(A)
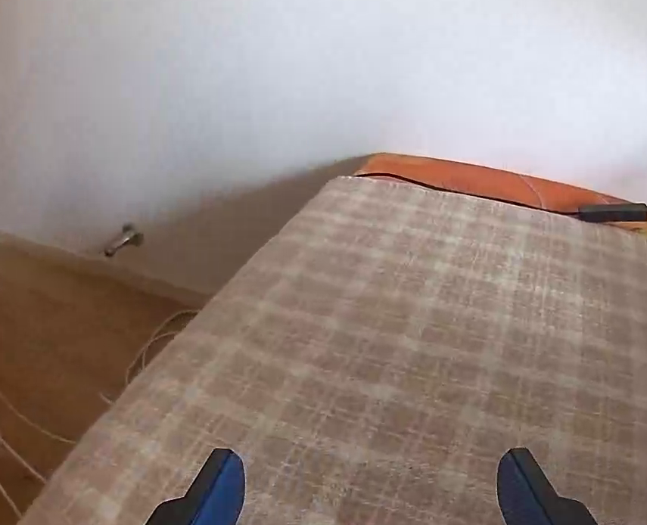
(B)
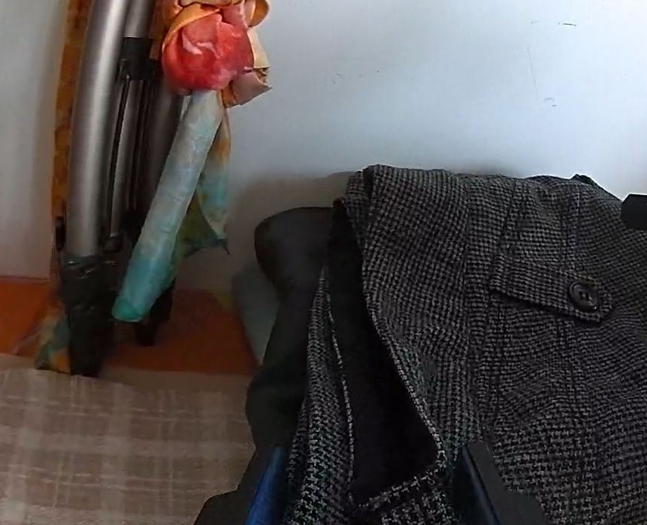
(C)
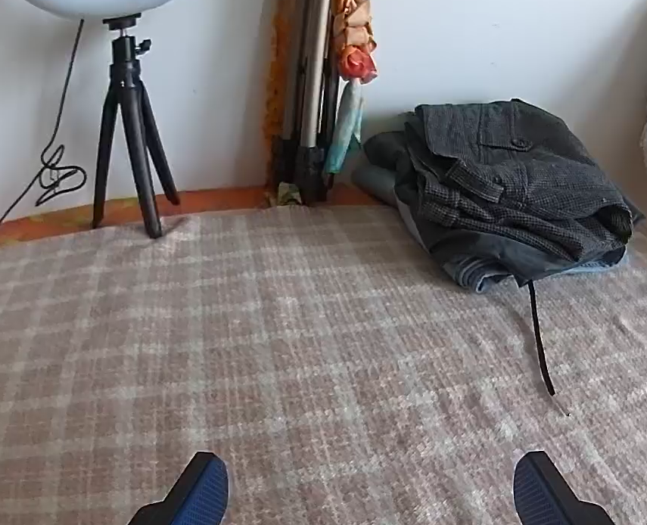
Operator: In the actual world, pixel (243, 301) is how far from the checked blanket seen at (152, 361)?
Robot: 9.1 centimeters
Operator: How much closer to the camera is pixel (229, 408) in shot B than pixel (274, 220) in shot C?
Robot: 26.0 centimeters
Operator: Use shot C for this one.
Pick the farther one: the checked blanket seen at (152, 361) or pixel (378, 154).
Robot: Pixel (378, 154)
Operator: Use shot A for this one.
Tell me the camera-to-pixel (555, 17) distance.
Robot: 36.3 centimeters
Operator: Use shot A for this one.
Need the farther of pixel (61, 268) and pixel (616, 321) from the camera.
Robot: Pixel (61, 268)
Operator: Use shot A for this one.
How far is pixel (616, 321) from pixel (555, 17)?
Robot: 29.7 centimeters
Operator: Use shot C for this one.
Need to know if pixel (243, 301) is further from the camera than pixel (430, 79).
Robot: No
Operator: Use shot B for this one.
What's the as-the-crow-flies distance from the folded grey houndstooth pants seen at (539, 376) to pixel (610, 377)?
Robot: 3.2 centimeters
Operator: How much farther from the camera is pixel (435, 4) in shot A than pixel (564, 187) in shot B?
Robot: 15.5 centimeters
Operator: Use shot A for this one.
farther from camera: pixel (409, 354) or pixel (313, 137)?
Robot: Pixel (313, 137)
